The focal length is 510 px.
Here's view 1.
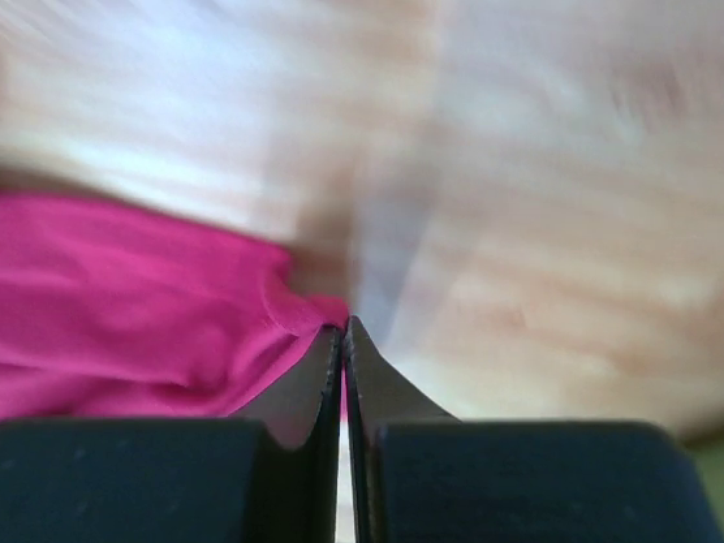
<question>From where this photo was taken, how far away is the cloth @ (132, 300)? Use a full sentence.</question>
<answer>The picture puts the cloth @ (132, 300) at a depth of 19.9 cm.</answer>
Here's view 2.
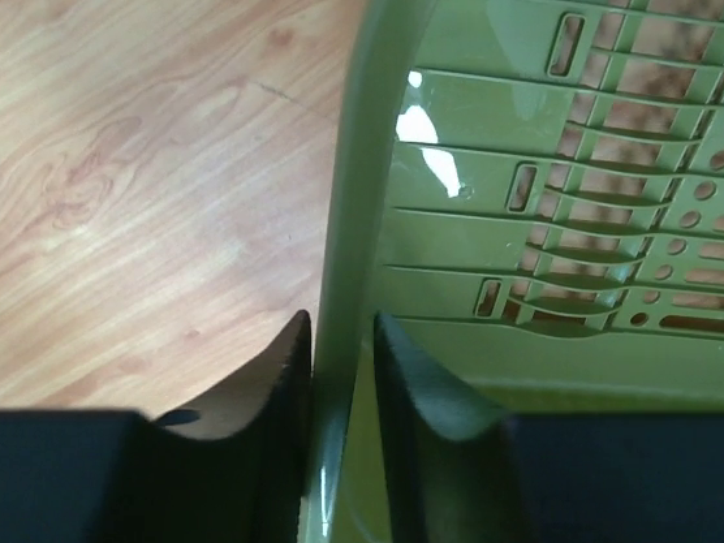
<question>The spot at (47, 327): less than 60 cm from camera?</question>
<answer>yes</answer>
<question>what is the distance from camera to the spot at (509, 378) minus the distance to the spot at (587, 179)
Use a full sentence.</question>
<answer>Relative to the spot at (587, 179), the spot at (509, 378) is further back by 4.0 cm.</answer>
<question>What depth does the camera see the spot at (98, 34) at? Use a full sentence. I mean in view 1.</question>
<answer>The depth of the spot at (98, 34) is 14.6 cm.</answer>
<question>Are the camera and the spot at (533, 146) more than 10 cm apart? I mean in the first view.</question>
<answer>yes</answer>
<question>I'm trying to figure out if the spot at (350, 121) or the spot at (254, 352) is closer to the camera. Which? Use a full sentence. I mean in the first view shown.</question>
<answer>Of the spot at (350, 121) and the spot at (254, 352), the shallower in depth is the spot at (350, 121).</answer>
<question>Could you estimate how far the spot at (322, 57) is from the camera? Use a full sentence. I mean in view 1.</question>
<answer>The picture puts the spot at (322, 57) at a depth of 14.8 cm.</answer>
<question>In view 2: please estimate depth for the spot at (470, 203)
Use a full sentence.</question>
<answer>The distance from the camera to the spot at (470, 203) is 22.9 cm.</answer>
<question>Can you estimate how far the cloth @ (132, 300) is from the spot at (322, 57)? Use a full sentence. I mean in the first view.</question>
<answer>The cloth @ (132, 300) lies at a distance from the spot at (322, 57) of about 12.1 cm.</answer>
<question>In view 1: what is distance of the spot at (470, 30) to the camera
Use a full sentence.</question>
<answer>Relative to the camera, the spot at (470, 30) sits at a depth of 14.1 cm.</answer>
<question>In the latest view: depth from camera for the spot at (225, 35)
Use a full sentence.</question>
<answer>Looking through the camera, the spot at (225, 35) is about 22.1 cm away.</answer>
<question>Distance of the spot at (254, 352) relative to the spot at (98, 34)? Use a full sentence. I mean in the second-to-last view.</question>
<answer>Measured point to point, the spot at (98, 34) and the spot at (254, 352) are 12.4 cm apart.</answer>
